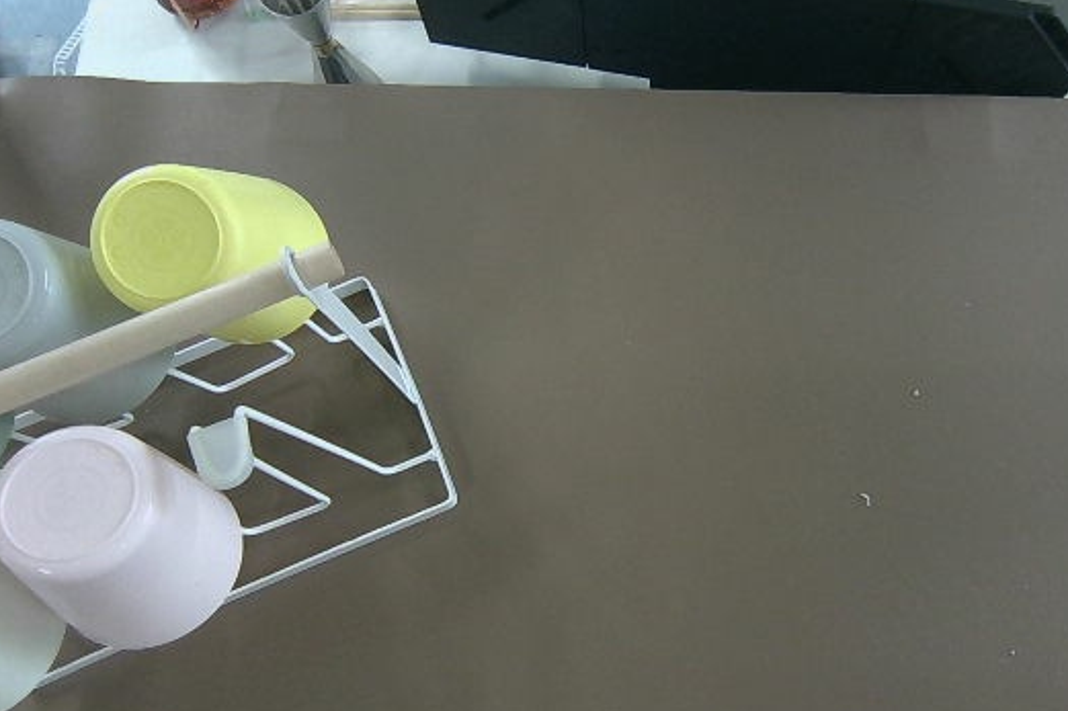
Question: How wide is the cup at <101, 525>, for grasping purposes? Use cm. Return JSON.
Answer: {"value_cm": 6.8}

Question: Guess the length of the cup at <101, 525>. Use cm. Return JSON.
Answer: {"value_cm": 9.8}

